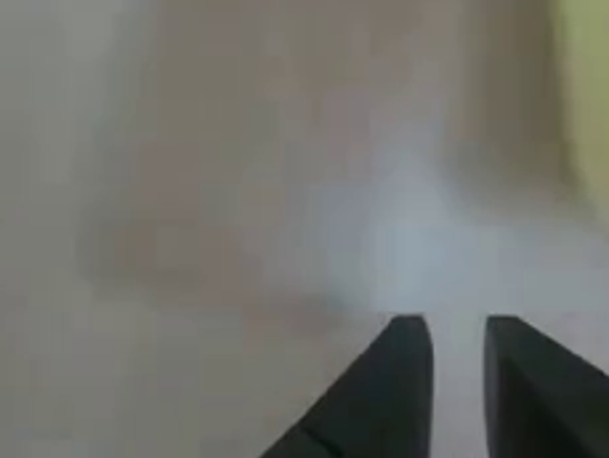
Roughly how much farther back than the surface at <503, 392> is the surface at <368, 294>? Round it. Answer in a sentence. The front-to-back separation from the surface at <503, 392> back to the surface at <368, 294> is 2 inches.
Determine whether the surface at <299, 102> is located at a distance greater than 10 inches from the camera. no
What's the distance to the surface at <299, 344> from the camera position? Round it. Answer in a sentence. Looking through the camera, the surface at <299, 344> is about 5 inches away.
At what distance from the camera does the surface at <331, 374> appear? Round it. Answer in a sentence. Measured from the camera, the surface at <331, 374> is 5 inches away.
